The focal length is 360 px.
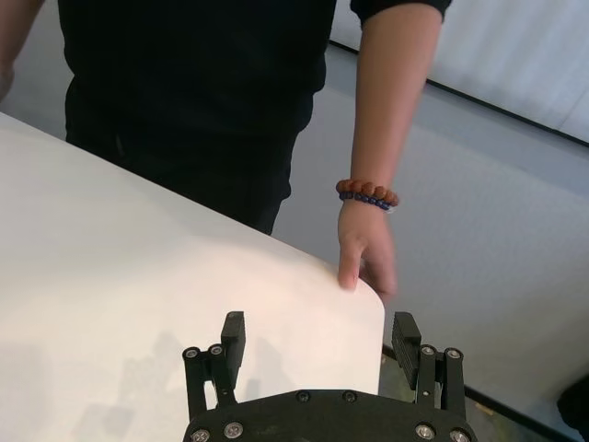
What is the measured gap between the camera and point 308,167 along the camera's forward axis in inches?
50.12

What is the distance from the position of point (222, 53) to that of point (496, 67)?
3.033 feet

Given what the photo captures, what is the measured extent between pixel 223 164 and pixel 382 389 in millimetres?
1062

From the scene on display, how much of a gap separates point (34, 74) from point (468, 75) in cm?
169.1

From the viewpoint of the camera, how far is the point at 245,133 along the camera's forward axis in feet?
1.574

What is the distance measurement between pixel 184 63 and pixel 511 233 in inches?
43.38

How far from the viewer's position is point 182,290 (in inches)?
11.95

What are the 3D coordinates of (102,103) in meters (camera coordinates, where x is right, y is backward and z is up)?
(-0.249, -0.468, 0.155)

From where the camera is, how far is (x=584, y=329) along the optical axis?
1.146 meters

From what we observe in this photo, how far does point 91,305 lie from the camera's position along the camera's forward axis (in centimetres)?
26.2

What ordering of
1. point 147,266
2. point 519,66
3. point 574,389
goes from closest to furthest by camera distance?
point 147,266 → point 519,66 → point 574,389

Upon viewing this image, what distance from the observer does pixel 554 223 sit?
1093mm

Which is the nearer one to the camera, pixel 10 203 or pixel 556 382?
pixel 10 203

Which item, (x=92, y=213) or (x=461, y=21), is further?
(x=461, y=21)

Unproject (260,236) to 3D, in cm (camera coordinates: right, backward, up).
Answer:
(-3.8, -41.3, -1.5)

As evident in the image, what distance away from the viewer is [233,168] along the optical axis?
51.7cm

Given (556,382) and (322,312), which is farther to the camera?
(556,382)

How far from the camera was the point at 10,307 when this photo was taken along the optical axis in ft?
0.791

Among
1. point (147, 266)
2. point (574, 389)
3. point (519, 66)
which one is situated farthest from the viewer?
point (574, 389)

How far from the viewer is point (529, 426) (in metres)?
1.345

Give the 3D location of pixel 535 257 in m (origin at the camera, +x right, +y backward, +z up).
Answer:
(0.756, -1.131, -0.108)

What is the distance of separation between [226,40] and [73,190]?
0.231 metres

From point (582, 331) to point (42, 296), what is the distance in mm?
1449
